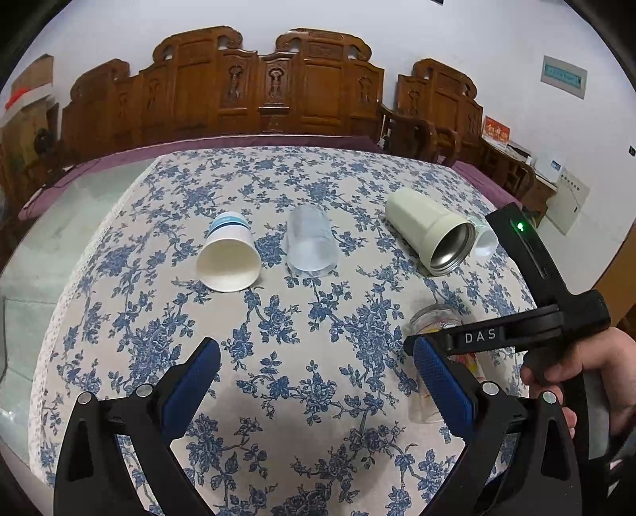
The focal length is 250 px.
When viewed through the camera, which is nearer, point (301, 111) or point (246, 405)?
point (246, 405)

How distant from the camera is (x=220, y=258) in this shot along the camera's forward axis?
240mm

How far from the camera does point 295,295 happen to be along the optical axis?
0.272 meters

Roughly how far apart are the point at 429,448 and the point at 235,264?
0.269 meters

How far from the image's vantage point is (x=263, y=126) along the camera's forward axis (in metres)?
1.107

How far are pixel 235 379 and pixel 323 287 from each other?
14.4 centimetres

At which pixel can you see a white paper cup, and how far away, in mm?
[228, 258], 243 mm

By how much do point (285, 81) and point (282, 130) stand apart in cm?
28.9

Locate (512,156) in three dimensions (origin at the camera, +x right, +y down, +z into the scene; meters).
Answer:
(1.294, -0.750, 1.098)

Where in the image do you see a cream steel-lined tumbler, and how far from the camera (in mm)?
(433,234), 281 mm

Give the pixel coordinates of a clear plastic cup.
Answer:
[312,246]

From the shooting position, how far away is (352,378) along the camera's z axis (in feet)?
0.687

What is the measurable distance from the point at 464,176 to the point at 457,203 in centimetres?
65.5

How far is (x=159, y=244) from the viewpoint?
302 millimetres

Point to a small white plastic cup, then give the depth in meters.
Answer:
(485, 242), 0.365 meters

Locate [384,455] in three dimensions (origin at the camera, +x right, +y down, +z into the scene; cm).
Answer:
(5.7, 15.8, 15.8)

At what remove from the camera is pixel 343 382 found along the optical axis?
0.675 feet

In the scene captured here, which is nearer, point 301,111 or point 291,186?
point 291,186

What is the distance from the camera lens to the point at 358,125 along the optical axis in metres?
1.181

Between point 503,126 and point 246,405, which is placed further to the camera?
point 503,126

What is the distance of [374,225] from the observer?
39.0 cm

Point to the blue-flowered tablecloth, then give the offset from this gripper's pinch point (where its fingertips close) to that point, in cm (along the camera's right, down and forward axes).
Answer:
(318,325), offset (0.1, 2.3, 11.8)
